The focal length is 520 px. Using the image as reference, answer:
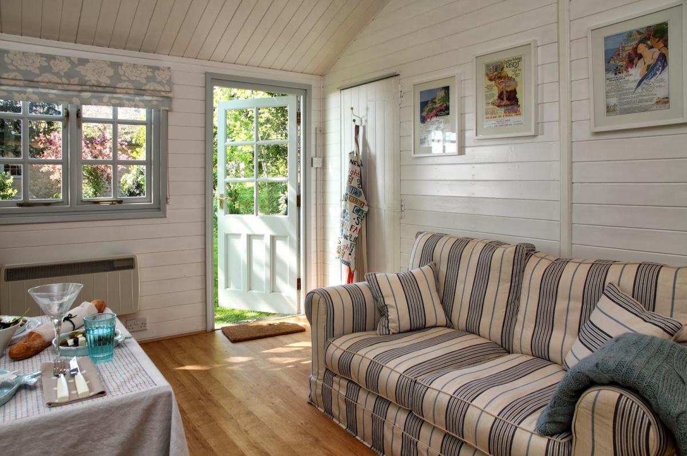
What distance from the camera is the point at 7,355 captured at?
65.6 inches

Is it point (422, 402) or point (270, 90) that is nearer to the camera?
point (422, 402)

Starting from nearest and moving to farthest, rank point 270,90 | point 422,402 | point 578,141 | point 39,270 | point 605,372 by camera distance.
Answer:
point 605,372
point 422,402
point 578,141
point 39,270
point 270,90

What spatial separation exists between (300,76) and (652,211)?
3.06 metres

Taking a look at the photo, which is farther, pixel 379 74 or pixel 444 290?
pixel 379 74

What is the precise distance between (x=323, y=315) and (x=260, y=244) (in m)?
2.19

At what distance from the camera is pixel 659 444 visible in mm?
1413

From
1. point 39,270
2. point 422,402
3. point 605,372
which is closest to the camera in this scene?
point 605,372

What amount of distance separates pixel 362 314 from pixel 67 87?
2.47m

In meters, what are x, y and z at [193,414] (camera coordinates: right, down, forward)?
(-0.77, 0.96, 2.68)

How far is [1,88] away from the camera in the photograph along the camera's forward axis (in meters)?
3.23

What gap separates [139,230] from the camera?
3805 millimetres

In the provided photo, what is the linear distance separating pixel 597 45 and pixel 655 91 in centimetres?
37

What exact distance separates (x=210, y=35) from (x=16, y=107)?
53.8 inches

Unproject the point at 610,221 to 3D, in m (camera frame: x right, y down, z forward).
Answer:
(1.27, -0.03, 2.47)

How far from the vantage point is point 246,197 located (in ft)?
15.4

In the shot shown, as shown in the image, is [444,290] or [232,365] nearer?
[444,290]

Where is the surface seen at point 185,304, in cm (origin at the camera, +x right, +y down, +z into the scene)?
(-123, 59, 405)

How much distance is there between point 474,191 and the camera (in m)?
3.15

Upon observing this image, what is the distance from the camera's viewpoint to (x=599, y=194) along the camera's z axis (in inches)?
98.7

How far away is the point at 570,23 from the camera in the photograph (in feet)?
8.46

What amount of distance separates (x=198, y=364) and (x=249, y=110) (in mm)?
2286

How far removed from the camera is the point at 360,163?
399 centimetres
